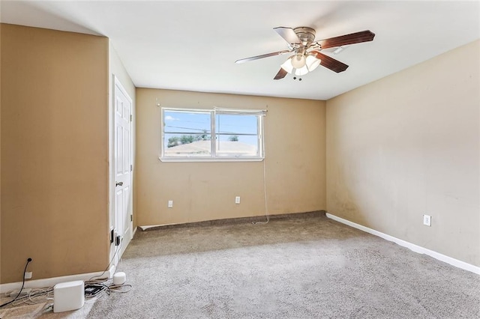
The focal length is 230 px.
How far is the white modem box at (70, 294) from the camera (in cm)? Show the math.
Endpoints: (68, 281), (68, 311)
Real span ~ 21.6 cm
Span in the image = 311 - 281 = 30 px
Depth = focal length * real span / span in the image = 230 * 21.6 / 30 = 165.6 cm
